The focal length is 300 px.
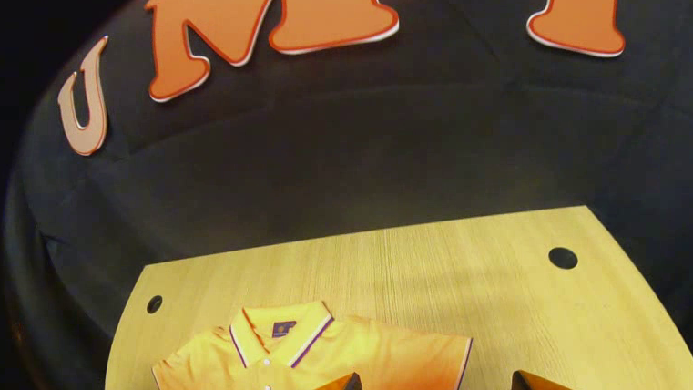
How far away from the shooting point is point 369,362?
31.4 cm

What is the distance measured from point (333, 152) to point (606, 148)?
452 millimetres

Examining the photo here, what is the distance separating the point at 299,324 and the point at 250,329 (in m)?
0.089

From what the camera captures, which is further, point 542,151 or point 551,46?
point 542,151

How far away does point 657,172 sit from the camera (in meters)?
0.338

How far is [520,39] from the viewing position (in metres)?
0.276

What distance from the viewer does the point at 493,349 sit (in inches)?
10.93

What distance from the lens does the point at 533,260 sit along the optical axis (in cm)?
39.0

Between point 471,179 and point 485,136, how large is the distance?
98 millimetres

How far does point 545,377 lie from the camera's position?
215 mm

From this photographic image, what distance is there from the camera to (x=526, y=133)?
36.8cm

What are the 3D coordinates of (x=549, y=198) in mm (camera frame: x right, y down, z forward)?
(373, -9, 454)

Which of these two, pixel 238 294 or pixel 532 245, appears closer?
pixel 532 245

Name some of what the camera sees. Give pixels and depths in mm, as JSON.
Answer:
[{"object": "wooden table", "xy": [483, 281], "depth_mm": 381}]

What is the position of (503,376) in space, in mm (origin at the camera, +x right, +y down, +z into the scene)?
(170, 235, 239)

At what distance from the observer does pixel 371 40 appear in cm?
31.0

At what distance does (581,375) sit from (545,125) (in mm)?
400

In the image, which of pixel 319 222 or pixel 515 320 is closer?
pixel 515 320
